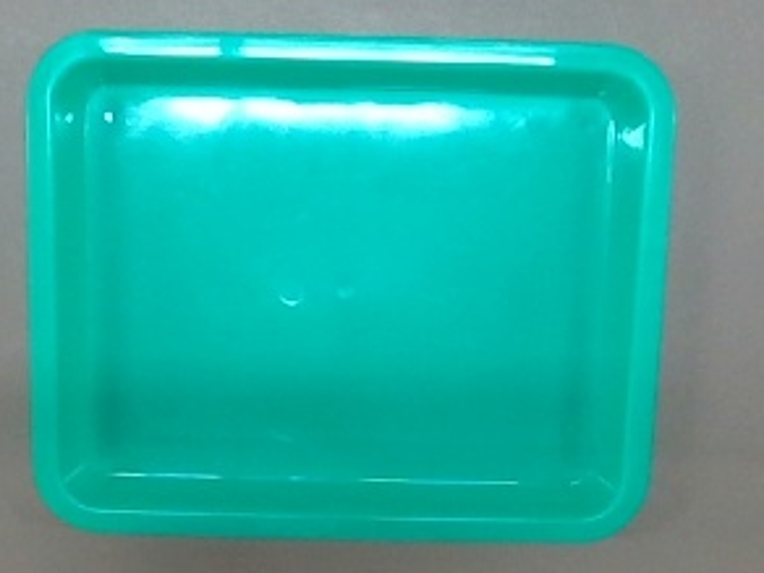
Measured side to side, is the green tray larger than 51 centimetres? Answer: Nope
